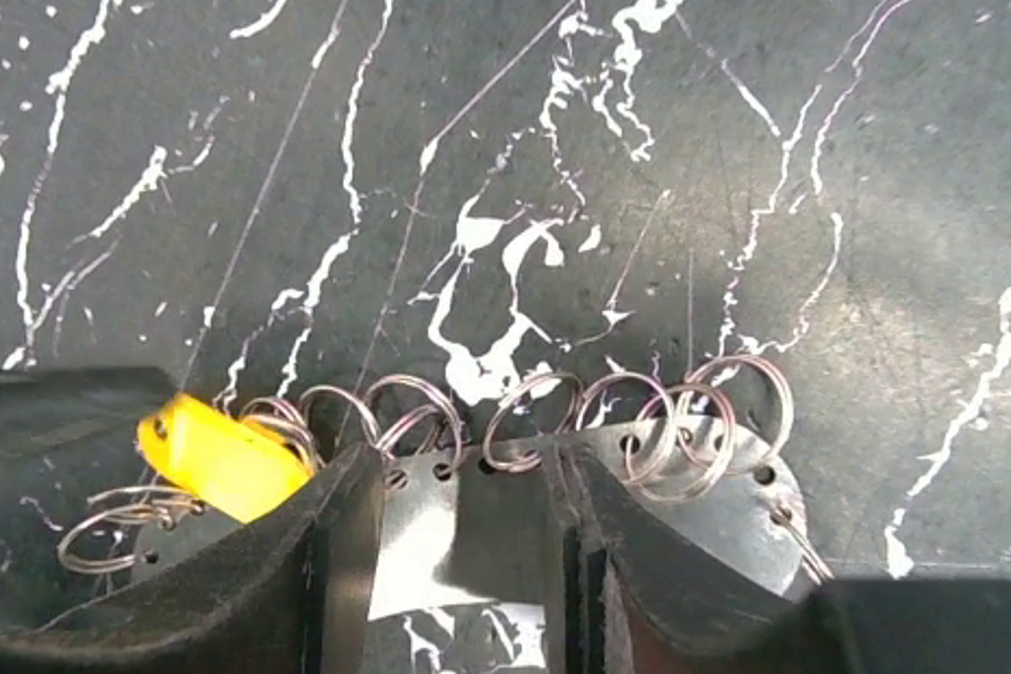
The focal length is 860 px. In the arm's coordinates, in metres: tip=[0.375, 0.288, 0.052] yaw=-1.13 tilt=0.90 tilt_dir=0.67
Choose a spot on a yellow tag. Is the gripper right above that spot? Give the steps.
Yellow tag: pixel (231, 464)
Where the gripper would land: (506, 439)
Error right in the image ≈ -0.058 m
Error up in the image ≈ -0.006 m
Image right, in the arm's axes = (cos(yaw), sin(yaw)) = (cos(-1.13), sin(-1.13)) = (0.427, -0.904)
Image up, in the arm's axes = (-sin(yaw), cos(yaw)) = (0.904, 0.427)
Move = error right × image right + error up × image up = -0.058 × (0.427, -0.904) + (-0.006) × (0.904, 0.427) = (-0.030, 0.050) m
New position = tip + move = (0.375, 0.288) + (-0.030, 0.050) = (0.345, 0.338) m
Distance to move = √((-0.030)² + 0.050²) = 0.058 m
Lined up (within 0.02 m)? 0.058 ≥ 0.02, so no
